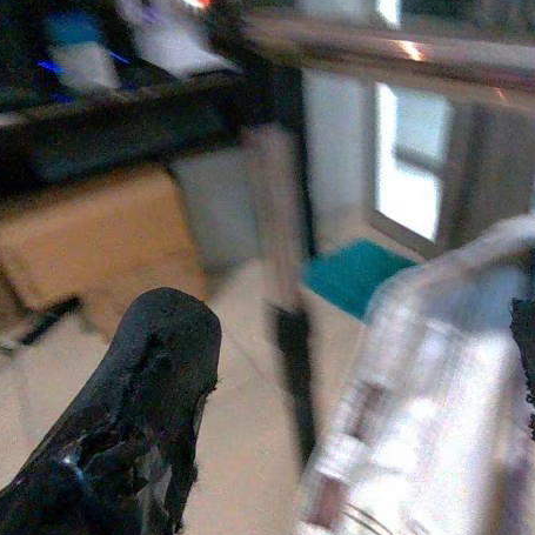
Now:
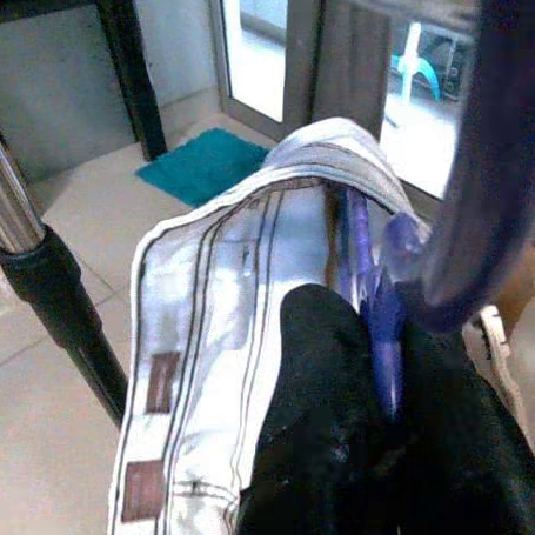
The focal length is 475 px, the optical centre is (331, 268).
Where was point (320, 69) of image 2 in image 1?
[470, 190]
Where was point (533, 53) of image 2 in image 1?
moved
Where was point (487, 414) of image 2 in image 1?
on the gripper
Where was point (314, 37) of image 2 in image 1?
[467, 163]
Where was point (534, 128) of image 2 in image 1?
moved
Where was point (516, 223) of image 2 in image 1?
moved
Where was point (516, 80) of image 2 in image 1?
moved
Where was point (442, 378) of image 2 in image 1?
on the gripper
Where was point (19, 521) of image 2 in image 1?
out of view
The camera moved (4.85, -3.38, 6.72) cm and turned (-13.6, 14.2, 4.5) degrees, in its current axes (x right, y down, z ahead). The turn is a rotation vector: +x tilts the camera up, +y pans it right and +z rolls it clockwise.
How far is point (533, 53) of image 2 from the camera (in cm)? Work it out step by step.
Same point in image 1: it moved, so can't triangulate
Depth by eye ≈ 5.8 cm
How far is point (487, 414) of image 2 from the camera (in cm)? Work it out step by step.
Same point in image 1: it moves with the camera, so can't triangulate
Depth by eye ≈ 6.3 cm
